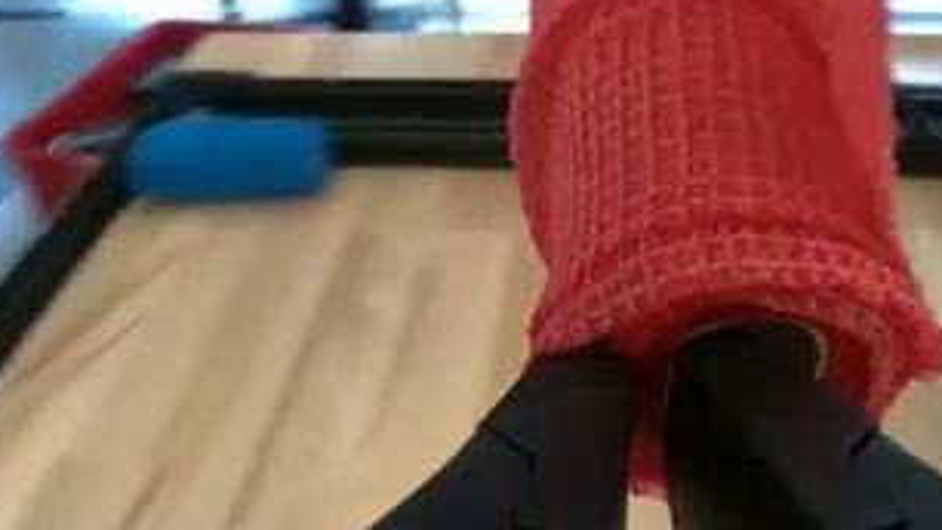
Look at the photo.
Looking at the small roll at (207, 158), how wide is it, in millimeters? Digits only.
46

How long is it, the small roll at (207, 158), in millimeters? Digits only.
115

